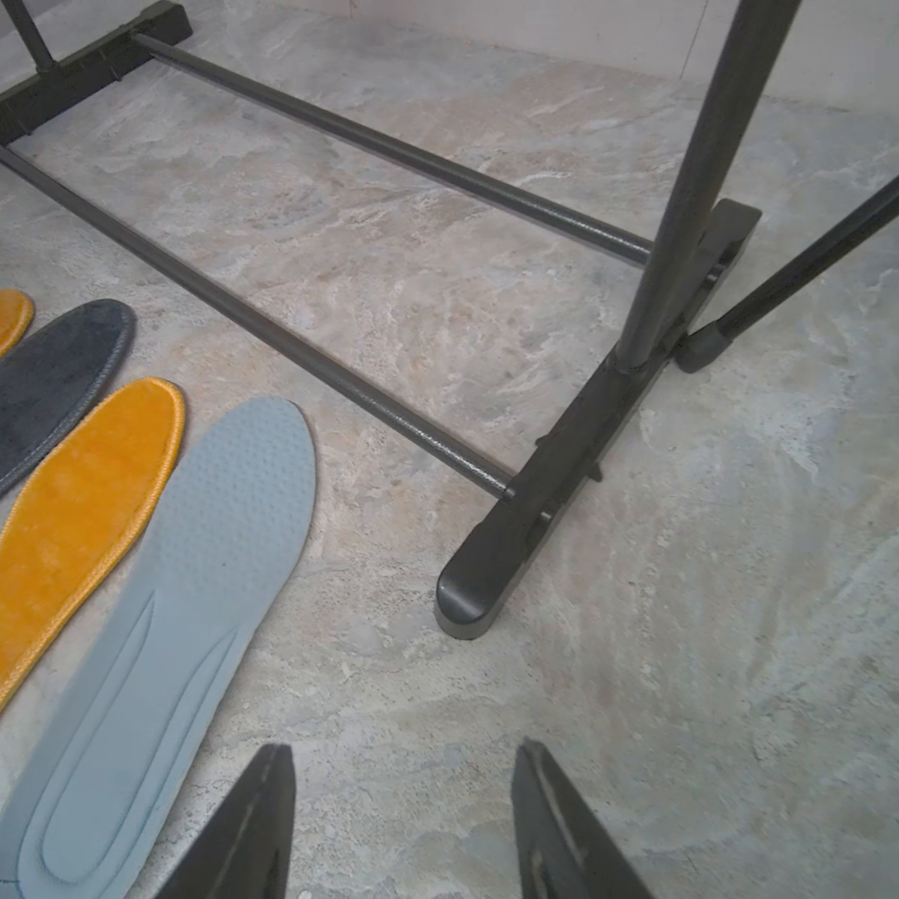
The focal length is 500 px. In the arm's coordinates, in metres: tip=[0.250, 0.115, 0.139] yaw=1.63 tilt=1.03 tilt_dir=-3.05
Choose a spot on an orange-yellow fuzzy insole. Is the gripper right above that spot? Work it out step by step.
Orange-yellow fuzzy insole: at (82, 510)
Where the gripper would land: (417, 793)
Error right in the image: about -0.181 m
Error up in the image: about 0.124 m
Image right, in the arm's axes = (cos(yaw), sin(yaw)) = (cos(1.63), sin(1.63)) = (-0.059, 0.998)
Image up, in the arm's axes = (-sin(yaw), cos(yaw)) = (-0.998, -0.059)
Move = error right * image right + error up * image up = -0.181 * (-0.059, 0.998) + 0.124 * (-0.998, -0.059) = (-0.113, -0.188) m
New position = tip + move = (0.250, 0.115) + (-0.113, -0.188) = (0.137, -0.073) m
Length of the move = sqrt((-0.113)^2 + (-0.188)^2) = 0.219 m
Lined up (within 0.02 m)? 0.219 >= 0.02, so no
